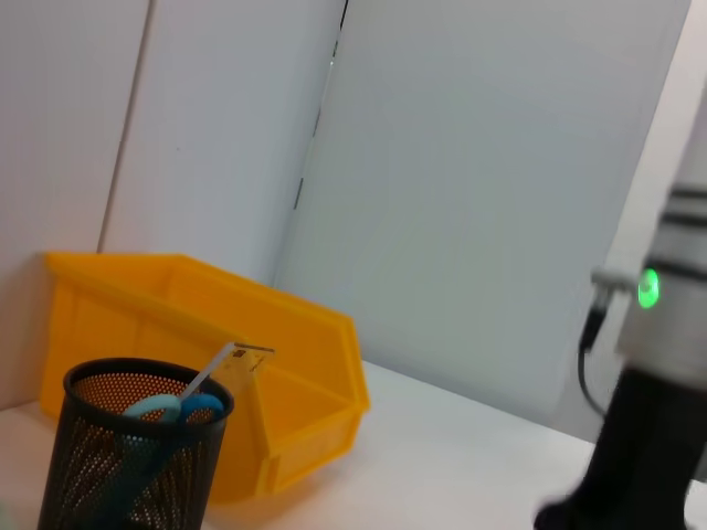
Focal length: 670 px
| lens-to-spot at pixel (471, 351) distance | 85 cm |
| Euclidean distance the spot at pixel (698, 40) to the spot at pixel (499, 43) | 203 cm |
| the spot at pixel (460, 445) / the spot at pixel (303, 241) distance | 37 cm |
| farther from camera (the spot at pixel (499, 43) vs the spot at pixel (243, 472)) | the spot at pixel (499, 43) |
| the spot at pixel (303, 241) depth estimate | 91 cm |
